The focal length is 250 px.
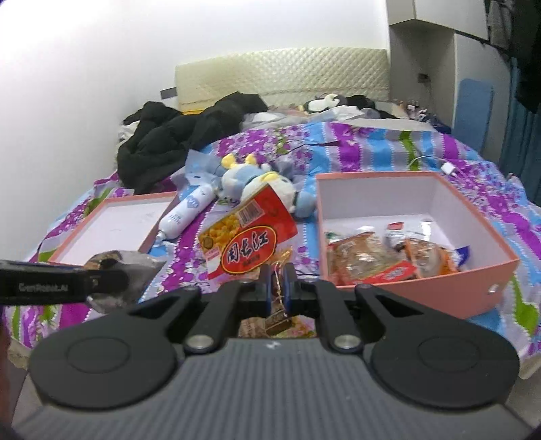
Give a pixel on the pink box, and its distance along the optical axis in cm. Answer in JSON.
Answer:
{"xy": [440, 288], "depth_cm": 25.3}

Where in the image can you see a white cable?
(446,168)

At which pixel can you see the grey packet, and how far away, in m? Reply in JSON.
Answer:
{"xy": [138, 276], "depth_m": 0.184}

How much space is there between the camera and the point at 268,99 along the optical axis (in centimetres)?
194.8

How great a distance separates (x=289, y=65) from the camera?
5.938ft

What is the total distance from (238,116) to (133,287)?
3.365ft

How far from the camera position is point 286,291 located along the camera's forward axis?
0.097 meters

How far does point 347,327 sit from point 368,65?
87.52 inches

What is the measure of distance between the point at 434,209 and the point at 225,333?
627 mm

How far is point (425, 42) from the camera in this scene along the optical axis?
157.2 cm

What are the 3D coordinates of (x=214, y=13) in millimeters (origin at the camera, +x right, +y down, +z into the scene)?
(-514, -1692, 1628)

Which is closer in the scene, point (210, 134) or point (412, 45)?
point (210, 134)

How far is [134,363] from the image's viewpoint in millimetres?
43

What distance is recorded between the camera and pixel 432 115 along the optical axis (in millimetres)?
1713

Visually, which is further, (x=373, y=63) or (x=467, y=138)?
(x=373, y=63)

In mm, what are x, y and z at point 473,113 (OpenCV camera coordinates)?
(1430, -687, 1284)

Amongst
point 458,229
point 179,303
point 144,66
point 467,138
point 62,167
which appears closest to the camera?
point 179,303

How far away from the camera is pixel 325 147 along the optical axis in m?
0.830

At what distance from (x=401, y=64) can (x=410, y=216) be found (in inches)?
74.38

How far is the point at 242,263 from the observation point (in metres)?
0.179
